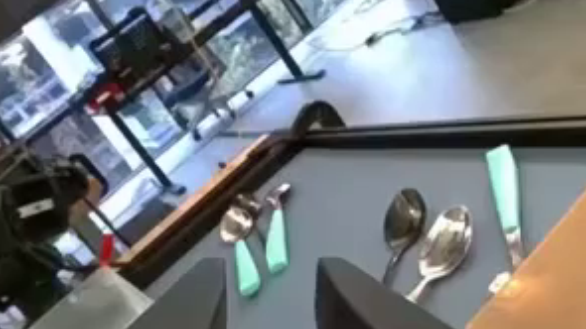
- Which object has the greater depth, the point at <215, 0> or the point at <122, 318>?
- The point at <215, 0>
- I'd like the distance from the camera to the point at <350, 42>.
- 4.69 m
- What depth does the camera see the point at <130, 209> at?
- 3.87 m
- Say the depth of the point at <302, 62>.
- 4.52 m
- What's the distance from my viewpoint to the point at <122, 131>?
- 4.03 m
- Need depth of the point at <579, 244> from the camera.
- 0.29 m
